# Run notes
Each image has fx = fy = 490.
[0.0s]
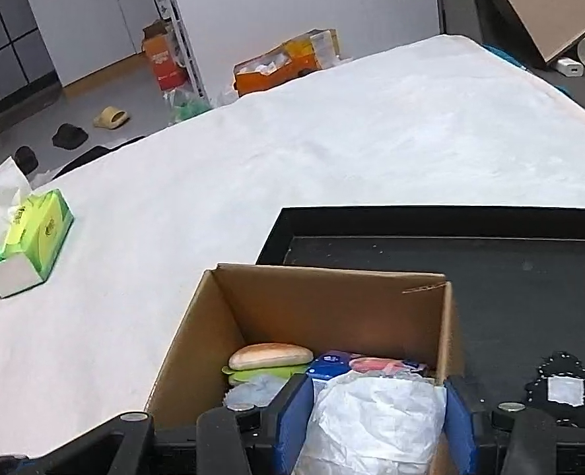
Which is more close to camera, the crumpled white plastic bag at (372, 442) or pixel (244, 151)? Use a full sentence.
Of the crumpled white plastic bag at (372, 442) and pixel (244, 151), the shallower in depth is the crumpled white plastic bag at (372, 442).
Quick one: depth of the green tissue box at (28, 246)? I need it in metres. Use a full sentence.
Seen from the camera, the green tissue box at (28, 246) lies at a depth of 0.546 metres.
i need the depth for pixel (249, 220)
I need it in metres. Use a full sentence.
The camera depth at pixel (249, 220) is 0.532 metres.
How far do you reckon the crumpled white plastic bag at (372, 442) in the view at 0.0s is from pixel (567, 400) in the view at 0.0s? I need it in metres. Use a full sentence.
The vector from the crumpled white plastic bag at (372, 442) in the view at 0.0s to pixel (567, 400) in the view at 0.0s has a length of 0.221 metres.
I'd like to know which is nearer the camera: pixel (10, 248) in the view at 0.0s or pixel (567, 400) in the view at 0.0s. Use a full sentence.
Of pixel (10, 248) in the view at 0.0s and pixel (567, 400) in the view at 0.0s, the shallower in depth is pixel (567, 400) in the view at 0.0s.
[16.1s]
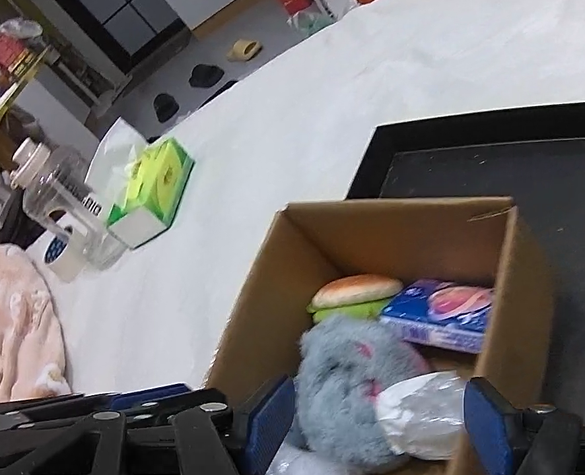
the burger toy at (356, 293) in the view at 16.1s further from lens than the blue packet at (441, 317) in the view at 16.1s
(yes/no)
Yes.
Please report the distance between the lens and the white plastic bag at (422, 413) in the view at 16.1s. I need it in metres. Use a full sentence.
Along the camera's viewing axis, the white plastic bag at (422, 413) in the view at 16.1s is 0.191 metres out.
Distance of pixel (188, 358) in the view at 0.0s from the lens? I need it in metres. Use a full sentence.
Relative to the camera, pixel (188, 358) in the view at 0.0s sits at a depth of 0.284 metres.
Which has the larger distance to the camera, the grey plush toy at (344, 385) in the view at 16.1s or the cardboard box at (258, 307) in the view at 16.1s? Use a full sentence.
Between the grey plush toy at (344, 385) in the view at 16.1s and the cardboard box at (258, 307) in the view at 16.1s, the one lying at greater depth is the cardboard box.
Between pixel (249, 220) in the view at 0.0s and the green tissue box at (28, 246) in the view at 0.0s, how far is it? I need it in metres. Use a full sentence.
In the real scene, the green tissue box at (28, 246) in the view at 0.0s and pixel (249, 220) in the view at 0.0s are separated by 0.282 metres, point to point.
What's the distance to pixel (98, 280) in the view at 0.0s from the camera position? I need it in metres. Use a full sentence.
Pixel (98, 280) in the view at 0.0s appears at a camera distance of 0.529 metres.
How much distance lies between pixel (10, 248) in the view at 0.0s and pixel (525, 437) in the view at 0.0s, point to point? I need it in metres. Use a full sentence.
Taking depth into account, pixel (10, 248) in the view at 0.0s and pixel (525, 437) in the view at 0.0s are 0.617 metres apart.
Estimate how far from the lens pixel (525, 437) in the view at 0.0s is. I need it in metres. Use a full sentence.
Relative to the camera, pixel (525, 437) in the view at 0.0s sits at a depth of 0.074 metres.
